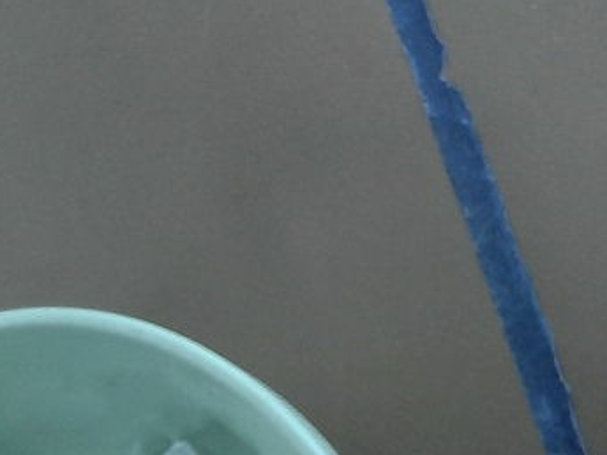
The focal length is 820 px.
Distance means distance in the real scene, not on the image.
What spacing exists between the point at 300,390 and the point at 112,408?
0.045m

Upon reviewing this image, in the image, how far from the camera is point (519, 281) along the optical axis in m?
0.190

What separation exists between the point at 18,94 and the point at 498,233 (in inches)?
5.43

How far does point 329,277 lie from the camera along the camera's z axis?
203mm

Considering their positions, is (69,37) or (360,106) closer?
(360,106)

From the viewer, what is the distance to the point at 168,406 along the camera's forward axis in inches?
7.60

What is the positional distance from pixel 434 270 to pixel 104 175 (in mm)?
92

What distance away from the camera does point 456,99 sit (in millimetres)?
199

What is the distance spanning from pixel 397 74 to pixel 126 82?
0.245ft

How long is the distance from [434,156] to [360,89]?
0.026 metres

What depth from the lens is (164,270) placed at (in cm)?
21.5

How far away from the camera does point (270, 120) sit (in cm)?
21.1

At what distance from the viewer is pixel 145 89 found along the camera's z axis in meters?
0.222

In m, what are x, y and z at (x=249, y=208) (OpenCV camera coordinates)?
(-0.014, -0.005, 0.210)

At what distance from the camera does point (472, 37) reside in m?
0.199

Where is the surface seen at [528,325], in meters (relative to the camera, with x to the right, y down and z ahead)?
(0.052, 0.023, 0.188)

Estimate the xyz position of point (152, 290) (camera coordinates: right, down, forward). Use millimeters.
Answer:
(-39, 16, 215)

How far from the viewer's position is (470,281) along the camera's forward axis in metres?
0.193

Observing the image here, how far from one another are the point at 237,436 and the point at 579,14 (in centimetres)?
13.0

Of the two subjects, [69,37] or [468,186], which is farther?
[69,37]
